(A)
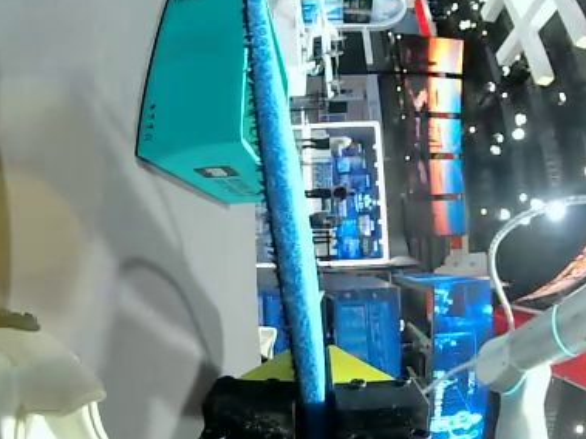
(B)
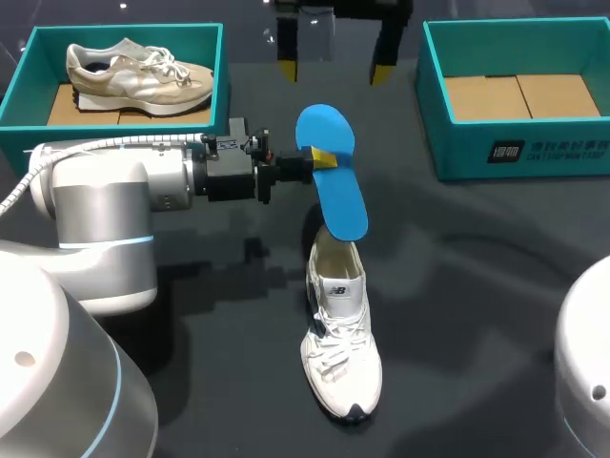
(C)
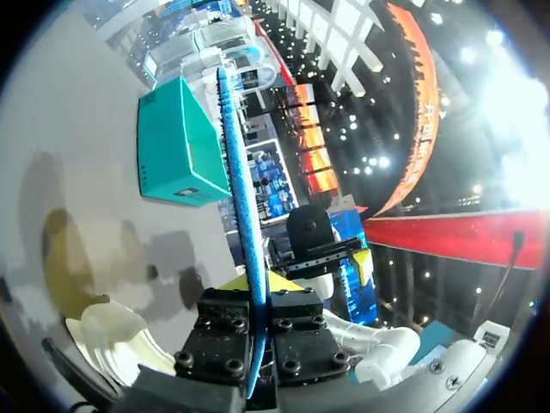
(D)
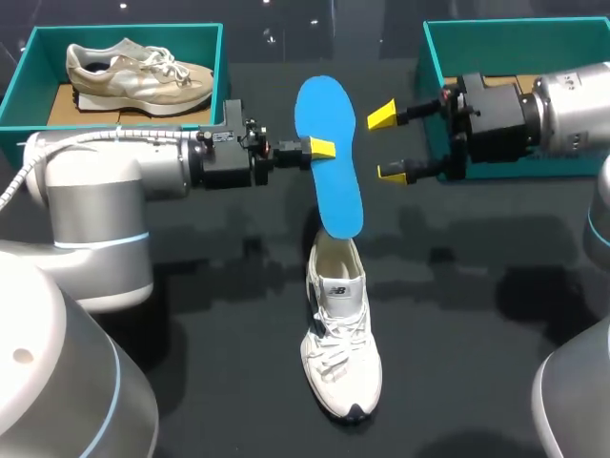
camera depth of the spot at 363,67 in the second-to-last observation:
3.85 metres
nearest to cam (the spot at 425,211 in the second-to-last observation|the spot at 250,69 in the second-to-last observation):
The spot at 425,211 in the second-to-last observation
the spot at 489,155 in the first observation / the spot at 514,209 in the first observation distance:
1.37 metres
